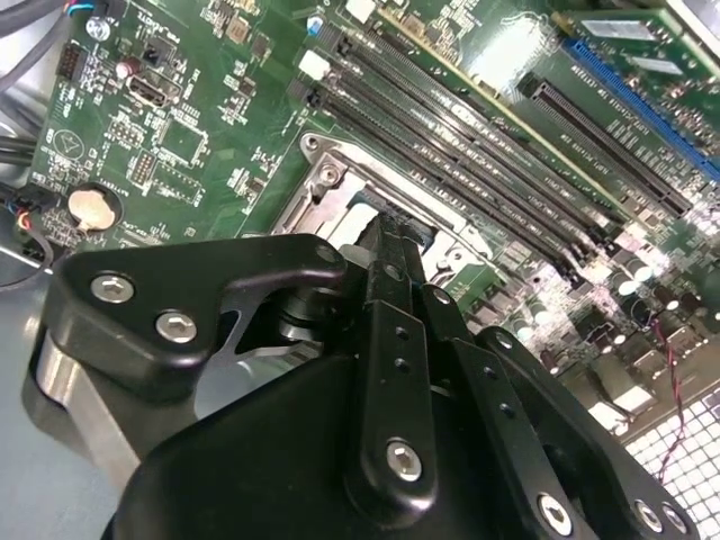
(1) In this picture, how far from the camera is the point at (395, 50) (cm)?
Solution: Roughly 16.1 centimeters from the viewpoint.
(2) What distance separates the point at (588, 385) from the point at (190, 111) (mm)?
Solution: Around 232 millimeters.
